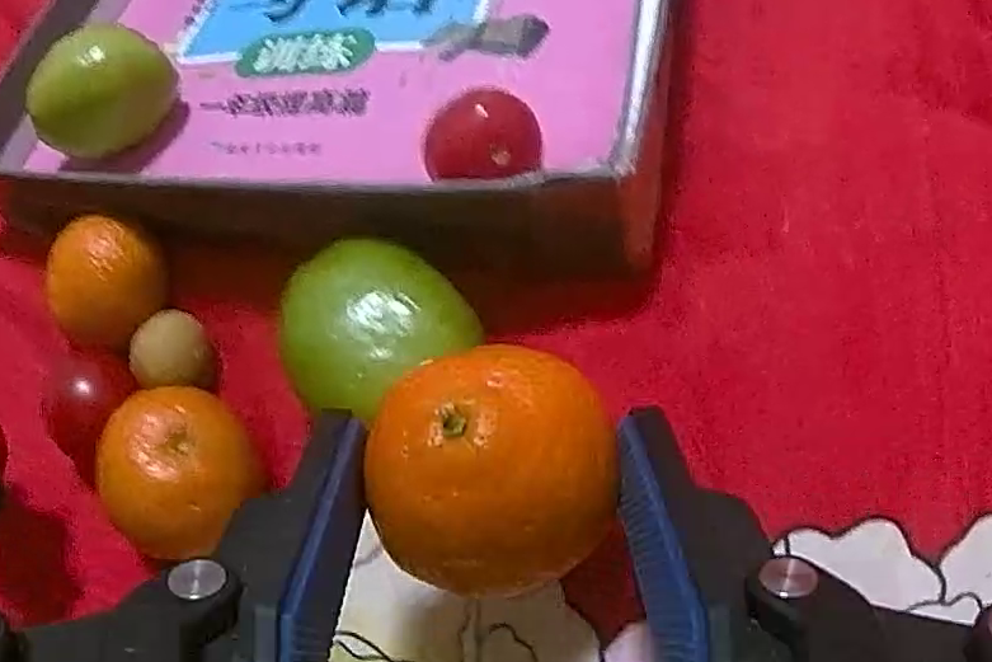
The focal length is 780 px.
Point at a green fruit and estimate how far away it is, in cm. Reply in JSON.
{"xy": [366, 311], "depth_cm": 16.0}
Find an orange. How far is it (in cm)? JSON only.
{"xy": [493, 449], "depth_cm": 10.4}
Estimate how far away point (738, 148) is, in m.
0.187
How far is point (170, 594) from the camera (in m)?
0.074
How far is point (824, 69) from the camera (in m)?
0.193
